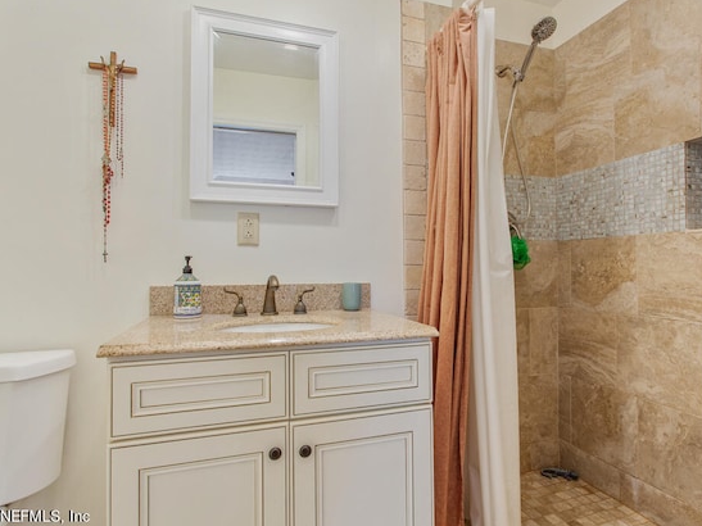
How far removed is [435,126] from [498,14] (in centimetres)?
88

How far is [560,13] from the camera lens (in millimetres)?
1989

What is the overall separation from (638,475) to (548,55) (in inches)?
77.4

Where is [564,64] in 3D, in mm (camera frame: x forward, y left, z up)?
(1945, -1060, 985)

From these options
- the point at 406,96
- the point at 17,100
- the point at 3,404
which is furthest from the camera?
the point at 406,96

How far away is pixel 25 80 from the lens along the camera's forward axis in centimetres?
130

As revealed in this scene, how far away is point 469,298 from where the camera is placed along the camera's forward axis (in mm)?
1343

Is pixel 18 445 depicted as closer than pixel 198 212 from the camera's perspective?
Yes

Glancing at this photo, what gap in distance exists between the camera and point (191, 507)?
903mm

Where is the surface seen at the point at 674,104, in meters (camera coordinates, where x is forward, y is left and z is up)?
(1.46, -1.22, 0.60)

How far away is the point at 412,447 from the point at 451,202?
78 centimetres

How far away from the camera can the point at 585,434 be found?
1805 mm

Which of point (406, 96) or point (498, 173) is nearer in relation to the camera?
point (498, 173)

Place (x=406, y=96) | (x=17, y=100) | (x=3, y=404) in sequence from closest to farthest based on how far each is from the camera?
(x=3, y=404)
(x=17, y=100)
(x=406, y=96)

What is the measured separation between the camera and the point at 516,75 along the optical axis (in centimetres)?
185

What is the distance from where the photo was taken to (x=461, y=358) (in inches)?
51.8

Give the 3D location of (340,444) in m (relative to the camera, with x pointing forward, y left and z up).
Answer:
(1.01, 0.03, -0.47)

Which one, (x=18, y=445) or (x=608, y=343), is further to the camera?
(x=608, y=343)

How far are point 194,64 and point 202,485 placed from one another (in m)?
1.34

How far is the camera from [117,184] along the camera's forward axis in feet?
4.48

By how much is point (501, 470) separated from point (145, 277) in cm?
138

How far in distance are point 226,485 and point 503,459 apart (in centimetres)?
93

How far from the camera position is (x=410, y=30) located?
169 cm
